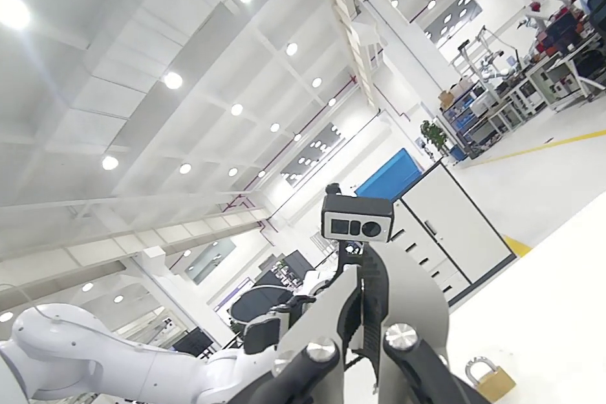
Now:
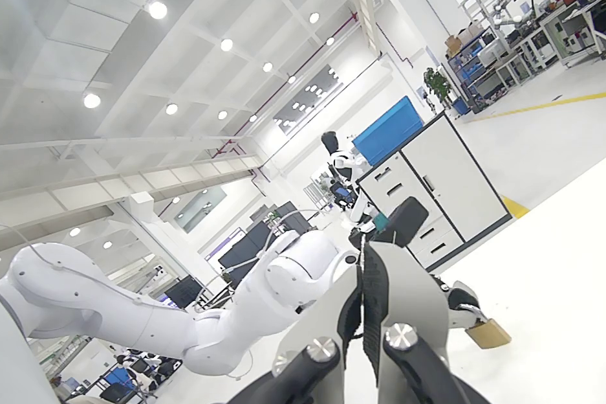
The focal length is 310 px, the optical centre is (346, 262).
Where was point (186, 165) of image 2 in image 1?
[198, 219]
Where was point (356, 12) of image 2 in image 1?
[354, 76]
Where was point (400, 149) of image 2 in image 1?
[400, 197]
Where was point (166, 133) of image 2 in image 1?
[179, 190]
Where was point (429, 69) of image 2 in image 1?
[425, 122]
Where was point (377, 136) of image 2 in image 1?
[378, 185]
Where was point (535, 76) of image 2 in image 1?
[526, 122]
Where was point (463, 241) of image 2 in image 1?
[469, 283]
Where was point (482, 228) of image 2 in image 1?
[487, 269]
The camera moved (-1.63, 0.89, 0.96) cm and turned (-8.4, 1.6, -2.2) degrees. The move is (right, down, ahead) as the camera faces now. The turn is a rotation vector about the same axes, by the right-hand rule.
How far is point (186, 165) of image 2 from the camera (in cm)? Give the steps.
Same point in image 1: (198, 219)
Lens distortion: small
With the camera's turn undone = (198, 219) rotated by (8.4, -1.6, 2.2) degrees = (185, 164)
Parallax in x = 185 − 186 = -1 px, too small to triangulate
Depth ≈ 593.9 cm
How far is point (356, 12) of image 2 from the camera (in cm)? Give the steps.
Same point in image 1: (354, 76)
Lens distortion: too large to triangulate
Depth ≈ 589.4 cm
